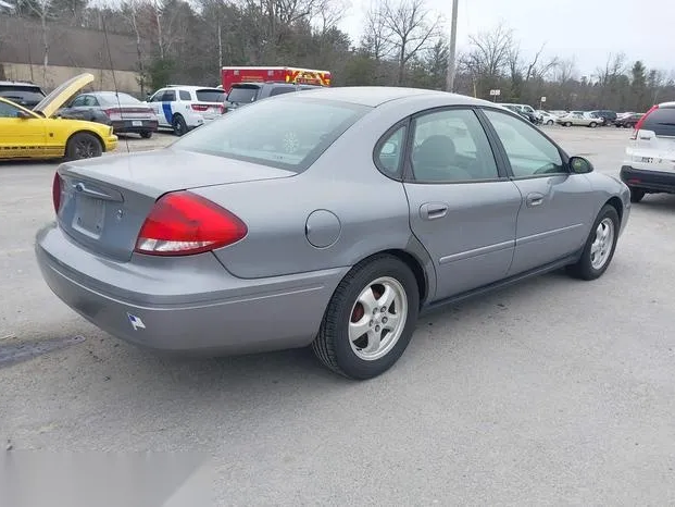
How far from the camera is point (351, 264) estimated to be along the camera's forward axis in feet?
9.50

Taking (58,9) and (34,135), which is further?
(58,9)

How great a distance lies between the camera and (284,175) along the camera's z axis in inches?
111

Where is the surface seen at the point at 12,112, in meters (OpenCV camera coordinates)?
(-6.16, -2.67, 10.96)

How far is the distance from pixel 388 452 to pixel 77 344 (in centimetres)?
211

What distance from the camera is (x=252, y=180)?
108 inches

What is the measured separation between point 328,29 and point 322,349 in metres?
55.2

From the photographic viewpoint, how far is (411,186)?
10.6ft

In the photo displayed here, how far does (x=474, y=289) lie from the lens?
12.5ft

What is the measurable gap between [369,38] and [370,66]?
431 inches

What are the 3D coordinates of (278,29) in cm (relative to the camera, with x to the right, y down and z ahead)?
(-507, -1930, 5000)

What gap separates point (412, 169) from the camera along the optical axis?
329 cm

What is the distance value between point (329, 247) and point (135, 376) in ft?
4.49

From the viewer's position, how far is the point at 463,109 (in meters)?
3.80

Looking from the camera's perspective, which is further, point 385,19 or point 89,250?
point 385,19

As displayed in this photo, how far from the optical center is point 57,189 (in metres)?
3.34

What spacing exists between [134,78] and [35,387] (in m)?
54.4

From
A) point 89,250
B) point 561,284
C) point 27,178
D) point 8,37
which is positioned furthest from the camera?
point 8,37

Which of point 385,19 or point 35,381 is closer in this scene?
point 35,381

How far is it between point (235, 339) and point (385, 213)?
1.01 metres

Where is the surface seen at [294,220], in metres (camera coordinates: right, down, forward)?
(-0.20, -0.15, 2.67)

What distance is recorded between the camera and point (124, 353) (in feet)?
11.4

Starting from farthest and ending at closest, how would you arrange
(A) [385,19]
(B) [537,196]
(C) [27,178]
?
(A) [385,19] → (C) [27,178] → (B) [537,196]
